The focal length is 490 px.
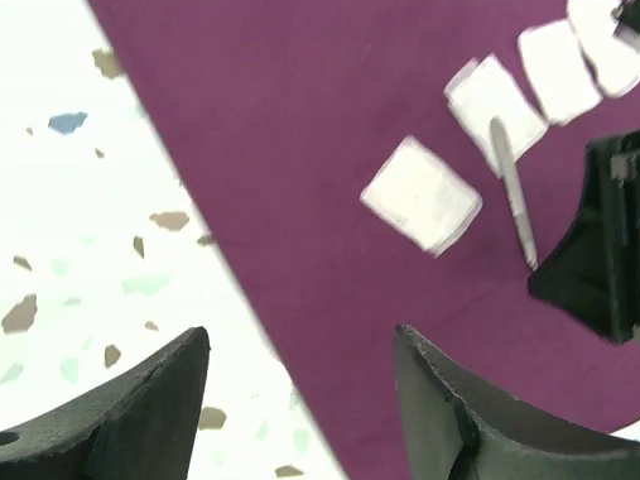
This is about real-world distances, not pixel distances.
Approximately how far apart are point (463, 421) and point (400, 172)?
241mm

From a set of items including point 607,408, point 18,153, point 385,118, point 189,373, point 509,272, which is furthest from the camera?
point 607,408

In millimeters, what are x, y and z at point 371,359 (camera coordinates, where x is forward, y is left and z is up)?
(301, -32, -74)

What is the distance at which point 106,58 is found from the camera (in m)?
0.265

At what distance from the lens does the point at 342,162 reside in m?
0.298

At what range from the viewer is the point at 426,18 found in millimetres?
314

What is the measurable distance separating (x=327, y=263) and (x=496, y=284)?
0.120 metres

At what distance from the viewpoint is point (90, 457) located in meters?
0.072

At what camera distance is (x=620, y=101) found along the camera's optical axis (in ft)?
1.175

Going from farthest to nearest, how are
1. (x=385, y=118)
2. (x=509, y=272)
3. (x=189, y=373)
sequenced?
(x=509, y=272) > (x=385, y=118) > (x=189, y=373)

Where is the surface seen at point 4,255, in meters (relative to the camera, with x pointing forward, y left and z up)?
(0.251, 0.161, -0.008)

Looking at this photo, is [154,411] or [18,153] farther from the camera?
[18,153]

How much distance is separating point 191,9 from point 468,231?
214mm

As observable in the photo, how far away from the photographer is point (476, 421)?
79mm

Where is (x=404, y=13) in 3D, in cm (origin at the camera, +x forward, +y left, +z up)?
(31.0, -5.3, 14.2)

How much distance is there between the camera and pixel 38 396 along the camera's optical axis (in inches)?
10.01

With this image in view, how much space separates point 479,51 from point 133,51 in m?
0.215

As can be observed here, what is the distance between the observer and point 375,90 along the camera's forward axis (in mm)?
304

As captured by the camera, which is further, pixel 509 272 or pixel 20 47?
pixel 509 272

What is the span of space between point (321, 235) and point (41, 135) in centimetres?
15.8

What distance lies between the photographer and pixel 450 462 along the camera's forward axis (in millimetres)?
87

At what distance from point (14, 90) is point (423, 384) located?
0.254 meters

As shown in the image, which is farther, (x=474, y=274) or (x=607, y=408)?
(x=607, y=408)
